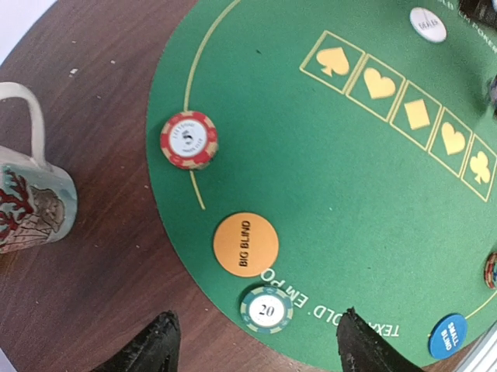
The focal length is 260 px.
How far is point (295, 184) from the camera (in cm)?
19.9
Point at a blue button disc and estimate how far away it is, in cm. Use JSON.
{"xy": [447, 337], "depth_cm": 17.9}
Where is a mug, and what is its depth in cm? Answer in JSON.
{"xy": [39, 198], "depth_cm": 15.2}
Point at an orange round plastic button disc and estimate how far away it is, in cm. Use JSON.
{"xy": [245, 238], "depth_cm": 19.4}
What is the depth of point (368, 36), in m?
0.206
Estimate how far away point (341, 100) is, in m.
0.202
